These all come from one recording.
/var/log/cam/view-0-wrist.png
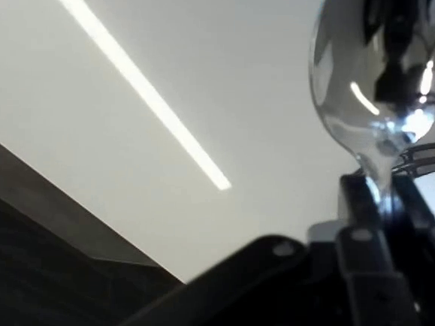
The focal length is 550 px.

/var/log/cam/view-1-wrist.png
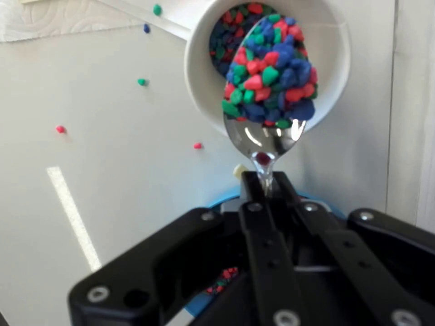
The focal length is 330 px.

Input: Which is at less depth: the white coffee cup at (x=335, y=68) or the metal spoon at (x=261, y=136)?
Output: the metal spoon
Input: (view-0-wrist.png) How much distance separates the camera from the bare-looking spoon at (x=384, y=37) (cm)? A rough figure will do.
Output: about 14 cm
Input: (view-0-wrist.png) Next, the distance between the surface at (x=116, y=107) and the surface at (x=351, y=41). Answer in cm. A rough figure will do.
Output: about 29 cm
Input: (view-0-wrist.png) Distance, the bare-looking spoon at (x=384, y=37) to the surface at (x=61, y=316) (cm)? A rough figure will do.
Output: about 347 cm
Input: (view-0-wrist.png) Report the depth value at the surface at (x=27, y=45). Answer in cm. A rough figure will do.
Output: about 37 cm
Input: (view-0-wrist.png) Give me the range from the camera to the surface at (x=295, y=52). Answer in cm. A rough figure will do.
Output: about 37 cm
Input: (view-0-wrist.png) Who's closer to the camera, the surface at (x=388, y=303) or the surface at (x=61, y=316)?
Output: the surface at (x=388, y=303)
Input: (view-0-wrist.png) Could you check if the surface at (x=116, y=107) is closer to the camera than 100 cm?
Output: yes
